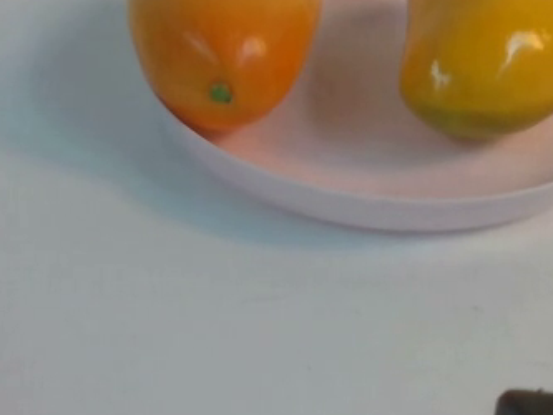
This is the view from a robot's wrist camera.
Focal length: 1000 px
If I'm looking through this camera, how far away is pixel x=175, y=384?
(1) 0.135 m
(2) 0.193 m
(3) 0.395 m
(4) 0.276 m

4

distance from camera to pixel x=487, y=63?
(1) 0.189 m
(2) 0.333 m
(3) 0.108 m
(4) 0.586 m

2

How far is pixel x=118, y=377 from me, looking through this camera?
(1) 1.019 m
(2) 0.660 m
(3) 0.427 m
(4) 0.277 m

4

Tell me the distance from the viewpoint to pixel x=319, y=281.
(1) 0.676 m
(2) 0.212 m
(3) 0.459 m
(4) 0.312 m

4

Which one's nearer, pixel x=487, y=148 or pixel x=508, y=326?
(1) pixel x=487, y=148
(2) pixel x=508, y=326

2

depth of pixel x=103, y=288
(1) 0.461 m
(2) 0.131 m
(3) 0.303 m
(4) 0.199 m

3

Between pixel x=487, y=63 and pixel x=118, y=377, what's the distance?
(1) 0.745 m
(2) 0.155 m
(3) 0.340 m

2

